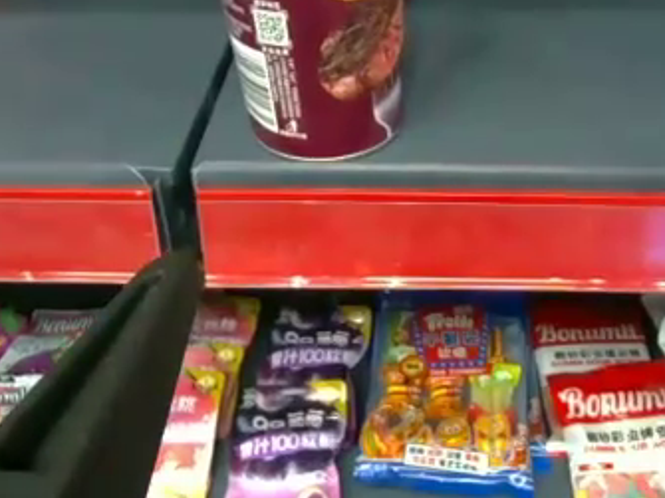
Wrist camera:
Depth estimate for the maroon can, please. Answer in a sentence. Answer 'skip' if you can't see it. The camera sees the maroon can at a depth of 229 millimetres.
